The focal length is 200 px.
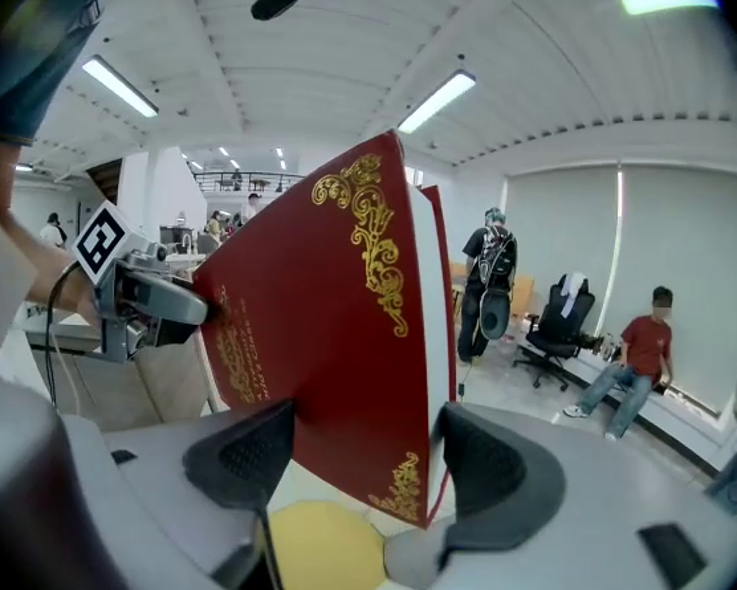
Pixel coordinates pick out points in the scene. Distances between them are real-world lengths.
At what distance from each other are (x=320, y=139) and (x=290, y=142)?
0.456 meters

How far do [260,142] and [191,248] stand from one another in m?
2.054

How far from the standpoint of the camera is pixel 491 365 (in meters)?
1.964

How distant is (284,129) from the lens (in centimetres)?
249.0

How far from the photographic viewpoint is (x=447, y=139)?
2.559m

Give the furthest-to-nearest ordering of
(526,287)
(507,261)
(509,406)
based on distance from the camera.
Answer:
(526,287) > (507,261) > (509,406)

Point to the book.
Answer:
(330, 358)

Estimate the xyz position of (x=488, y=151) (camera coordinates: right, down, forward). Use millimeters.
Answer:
(1907, -2330, 2575)

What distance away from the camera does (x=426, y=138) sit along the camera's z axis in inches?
104.18

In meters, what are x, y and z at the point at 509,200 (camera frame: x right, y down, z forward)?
(2.163, -1.481, 2.578)

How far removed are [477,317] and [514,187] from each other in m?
2.286

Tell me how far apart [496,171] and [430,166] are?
116.4 cm

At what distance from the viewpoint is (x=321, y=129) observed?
261.9 centimetres

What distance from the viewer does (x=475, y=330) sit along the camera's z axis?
75.33 inches

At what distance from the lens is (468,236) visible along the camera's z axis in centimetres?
330.9

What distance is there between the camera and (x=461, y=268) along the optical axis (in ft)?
10.886

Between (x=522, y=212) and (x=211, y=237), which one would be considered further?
(x=211, y=237)

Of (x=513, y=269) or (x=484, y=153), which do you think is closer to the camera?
(x=513, y=269)
